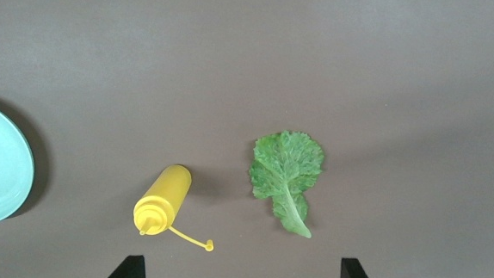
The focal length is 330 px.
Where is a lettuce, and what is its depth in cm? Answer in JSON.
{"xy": [285, 172], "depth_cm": 51.4}
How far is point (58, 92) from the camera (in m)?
0.482
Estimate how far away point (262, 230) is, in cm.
55.6
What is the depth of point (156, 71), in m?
0.484
